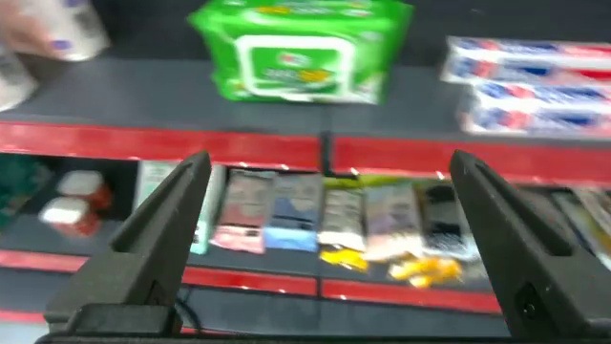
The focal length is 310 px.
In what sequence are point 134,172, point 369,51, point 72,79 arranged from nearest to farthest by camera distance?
point 369,51
point 72,79
point 134,172

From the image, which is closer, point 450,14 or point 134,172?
point 450,14

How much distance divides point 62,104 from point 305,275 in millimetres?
506

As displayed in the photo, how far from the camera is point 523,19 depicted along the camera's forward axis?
0.480 metres

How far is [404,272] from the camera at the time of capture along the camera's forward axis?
625 millimetres

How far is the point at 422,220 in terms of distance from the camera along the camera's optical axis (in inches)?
25.42

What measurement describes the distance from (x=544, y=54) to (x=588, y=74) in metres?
0.057

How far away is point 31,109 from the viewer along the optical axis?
1.277 feet

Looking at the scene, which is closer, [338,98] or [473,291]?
[338,98]

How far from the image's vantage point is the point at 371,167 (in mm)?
344

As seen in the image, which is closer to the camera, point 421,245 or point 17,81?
point 17,81

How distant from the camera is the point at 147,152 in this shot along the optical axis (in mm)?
376

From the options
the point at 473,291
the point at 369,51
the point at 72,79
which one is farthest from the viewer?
the point at 473,291

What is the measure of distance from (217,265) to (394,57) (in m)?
0.532

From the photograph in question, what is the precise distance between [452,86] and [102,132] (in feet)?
1.397

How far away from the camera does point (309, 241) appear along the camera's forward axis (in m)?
0.674

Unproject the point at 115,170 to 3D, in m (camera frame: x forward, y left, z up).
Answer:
(0.840, 0.499, 0.003)

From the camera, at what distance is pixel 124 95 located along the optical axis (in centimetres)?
40.2

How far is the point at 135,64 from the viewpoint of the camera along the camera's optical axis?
17.87 inches

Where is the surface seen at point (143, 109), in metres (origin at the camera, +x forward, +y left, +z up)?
(0.378, 0.190, 0.075)

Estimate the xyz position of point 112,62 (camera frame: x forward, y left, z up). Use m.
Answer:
(0.462, 0.279, 0.160)

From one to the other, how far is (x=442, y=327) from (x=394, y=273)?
42.7 centimetres

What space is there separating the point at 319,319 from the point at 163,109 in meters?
0.806
